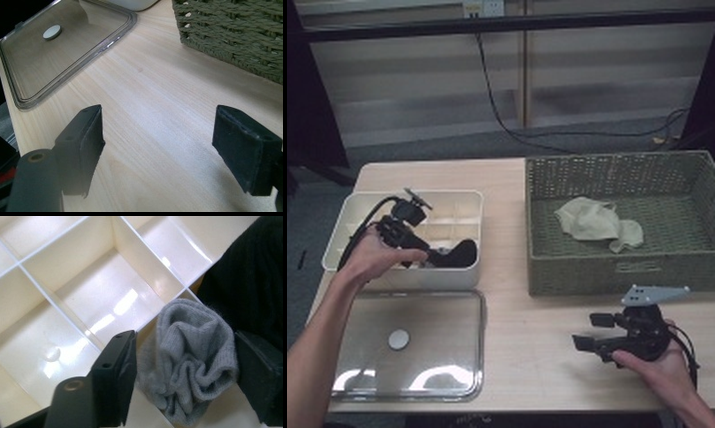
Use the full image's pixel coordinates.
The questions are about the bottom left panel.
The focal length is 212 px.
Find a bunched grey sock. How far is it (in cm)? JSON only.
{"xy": [188, 337], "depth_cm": 8.7}
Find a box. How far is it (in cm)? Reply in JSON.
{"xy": [80, 279], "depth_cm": 15.3}
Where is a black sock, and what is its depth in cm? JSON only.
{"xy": [274, 289], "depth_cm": 9.4}
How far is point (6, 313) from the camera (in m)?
0.13
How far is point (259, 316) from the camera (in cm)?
9.6
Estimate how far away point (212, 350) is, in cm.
8.8
